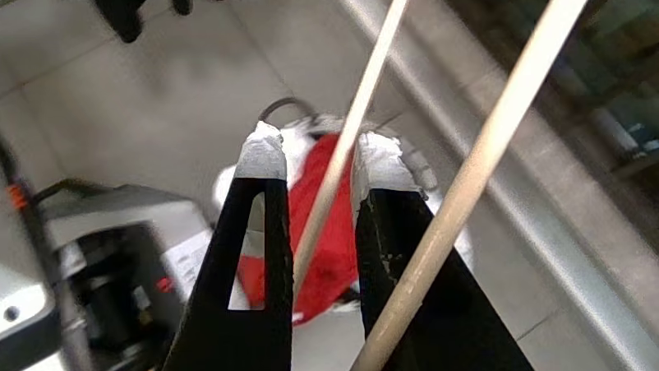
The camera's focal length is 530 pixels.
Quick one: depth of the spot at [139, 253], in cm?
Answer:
107.7
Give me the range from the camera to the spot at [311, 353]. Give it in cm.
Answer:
128.6
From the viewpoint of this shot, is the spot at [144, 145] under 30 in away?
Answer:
Nope
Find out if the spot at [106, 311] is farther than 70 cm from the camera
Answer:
Yep
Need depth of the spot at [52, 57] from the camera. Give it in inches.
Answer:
56.5
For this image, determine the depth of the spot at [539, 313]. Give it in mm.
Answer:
1379
